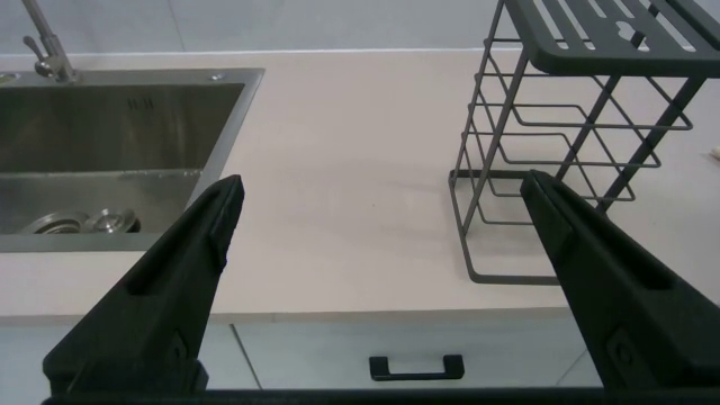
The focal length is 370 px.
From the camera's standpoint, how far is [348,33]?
690 mm

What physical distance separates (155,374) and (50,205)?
0.72 meters

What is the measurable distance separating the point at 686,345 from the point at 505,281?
0.865 ft

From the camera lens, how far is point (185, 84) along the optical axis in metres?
0.59

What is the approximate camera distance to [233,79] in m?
0.60

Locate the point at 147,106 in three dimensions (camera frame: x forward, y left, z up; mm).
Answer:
(603, 348, 168)

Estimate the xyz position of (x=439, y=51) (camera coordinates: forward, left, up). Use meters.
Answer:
(0.708, -0.154, 0.303)

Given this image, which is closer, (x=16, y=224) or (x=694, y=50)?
(x=694, y=50)

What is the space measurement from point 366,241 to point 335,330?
0.09 m

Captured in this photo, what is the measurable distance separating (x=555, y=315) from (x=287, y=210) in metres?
0.27

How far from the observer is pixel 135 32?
0.66 m

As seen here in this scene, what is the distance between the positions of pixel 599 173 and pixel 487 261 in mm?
214

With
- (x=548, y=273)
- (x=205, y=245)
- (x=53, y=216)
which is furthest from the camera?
(x=53, y=216)

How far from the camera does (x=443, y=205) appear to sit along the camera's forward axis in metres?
0.39

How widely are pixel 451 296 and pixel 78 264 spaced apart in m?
0.34

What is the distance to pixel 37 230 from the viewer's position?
1.779 ft

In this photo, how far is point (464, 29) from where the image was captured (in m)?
0.70

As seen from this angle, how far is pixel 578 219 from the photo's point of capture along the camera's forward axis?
10.3cm

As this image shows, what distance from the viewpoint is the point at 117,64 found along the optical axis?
649 millimetres

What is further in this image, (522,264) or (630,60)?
(522,264)

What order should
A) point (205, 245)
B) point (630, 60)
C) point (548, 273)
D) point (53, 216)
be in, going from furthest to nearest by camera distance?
point (53, 216) > point (548, 273) > point (630, 60) > point (205, 245)

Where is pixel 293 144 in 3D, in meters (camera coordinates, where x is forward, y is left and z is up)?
(0.468, 0.084, 0.081)
